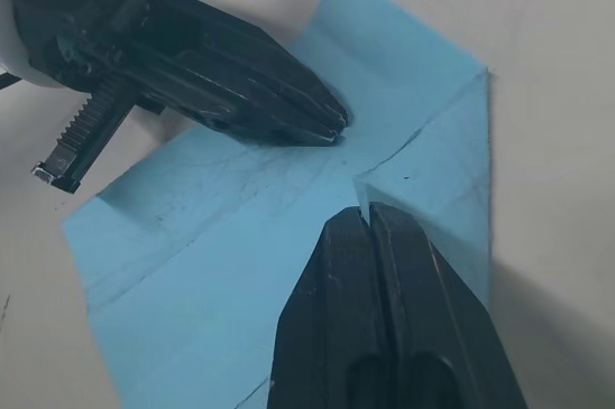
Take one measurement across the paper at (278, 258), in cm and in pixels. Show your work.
Physical span ≈ 14.0 cm
Opposite edges: (121, 400), (485, 72)
Span in pixels = √((485 - 121)² + (400 - 72)²) = 490 px
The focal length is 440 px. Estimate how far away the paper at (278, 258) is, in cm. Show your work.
Depth = focal length · physical span / span in pixels = 440 · 14.0 / 490 = 12.6 cm
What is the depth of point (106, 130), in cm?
13.8
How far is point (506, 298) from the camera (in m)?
0.10
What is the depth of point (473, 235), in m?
0.10
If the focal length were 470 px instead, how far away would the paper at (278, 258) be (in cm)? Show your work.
Depth = focal length · physical span / span in pixels = 470 · 14.0 / 490 = 13.4 cm
